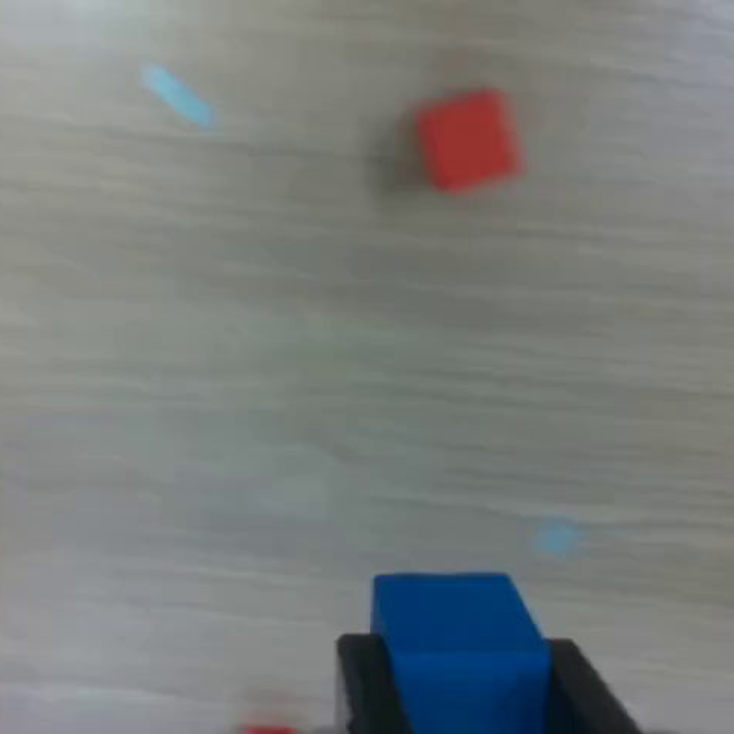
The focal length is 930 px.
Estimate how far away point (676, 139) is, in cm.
31.3
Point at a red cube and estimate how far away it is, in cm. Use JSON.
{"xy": [467, 138], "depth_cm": 28.9}
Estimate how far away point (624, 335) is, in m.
0.335
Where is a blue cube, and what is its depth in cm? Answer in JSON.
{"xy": [467, 649], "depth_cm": 14.3}
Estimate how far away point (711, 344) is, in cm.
33.5
